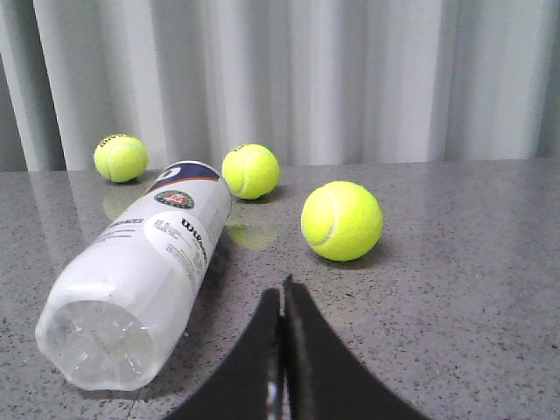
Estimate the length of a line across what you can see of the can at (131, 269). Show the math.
Physical size ≈ 6.6 cm
Edges: (90, 245), (192, 305)
Size in the image = √((192 − 90)² + (305 − 245)²) = 118 px
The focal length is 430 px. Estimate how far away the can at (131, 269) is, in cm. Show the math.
Depth = focal length × physical size / size in the image = 430 × 6.6 / 118 = 24.1 cm
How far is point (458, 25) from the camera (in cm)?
61.5
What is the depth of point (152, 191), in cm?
32.9
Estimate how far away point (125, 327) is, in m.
0.213
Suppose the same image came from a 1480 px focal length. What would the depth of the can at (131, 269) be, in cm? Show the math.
Depth = focal length × physical size / size in the image = 1480 × 6.6 / 118 = 82.8 cm
